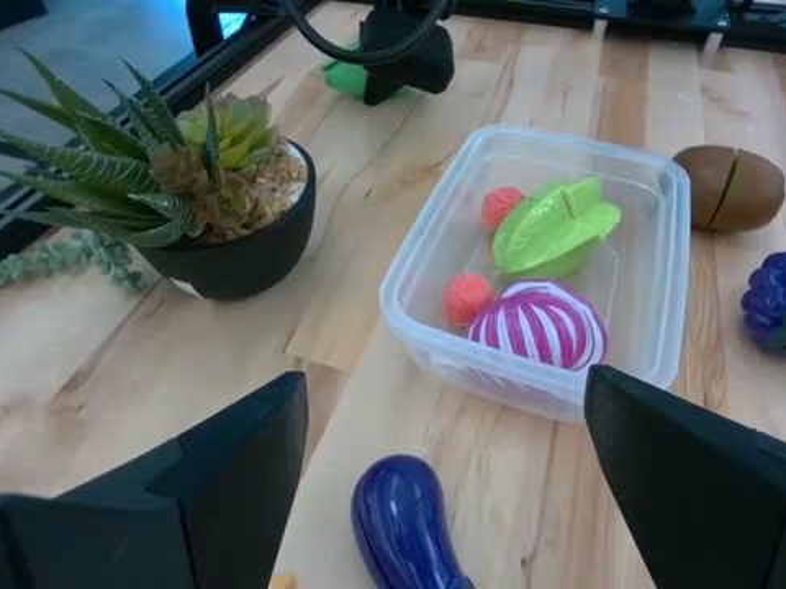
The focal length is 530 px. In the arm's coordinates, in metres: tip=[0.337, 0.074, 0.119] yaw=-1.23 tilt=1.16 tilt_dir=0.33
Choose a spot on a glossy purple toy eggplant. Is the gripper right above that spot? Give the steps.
Glossy purple toy eggplant: at (398, 498)
Where the gripper would land: (422, 569)
Gap right in the picture ~ -0.008 m
Gap up in the picture ~ 0.023 m
Picture right, in the arm's axes = (cos(yaw), sin(yaw)) = (cos(-1.23), sin(-1.23)) = (0.334, -0.942)
Picture up, in the arm's axes = (-sin(yaw), cos(yaw)) = (0.942, 0.334)
Move = gap right * picture right + gap up * picture up = -0.008 * (0.334, -0.942) + 0.023 * (0.942, 0.334) = (0.019, 0.015) m
New position = tip + move = (0.337, 0.074) + (0.019, 0.015) = (0.356, 0.089) m
Distance to move = sqrt(0.019**2 + 0.015**2) = 0.024 m
Lined up (within 0.02 m)? 0.024 >= 0.02, so no
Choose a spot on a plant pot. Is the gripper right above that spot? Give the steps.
Plant pot: at (228, 270)
Where the gripper would land: (422, 569)
Gap right in the picture ~ -0.090 m
Gap up in the picture ~ 0.132 m
Picture right, in the arm's axes = (cos(yaw), sin(yaw)) = (cos(-1.23), sin(-1.23)) = (0.334, -0.942)
Picture up, in the arm's axes = (-sin(yaw), cos(yaw)) = (0.942, 0.334)
Move = gap right * picture right + gap up * picture up = -0.090 * (0.334, -0.942) + 0.132 * (0.942, 0.334) = (0.094, 0.129) m
New position = tip + move = (0.337, 0.074) + (0.094, 0.129) = (0.431, 0.203) m
Distance to move = sqrt(0.094**2 + 0.129**2) = 0.160 m
Lined up (within 0.02 m)? 0.160 >= 0.02, so no
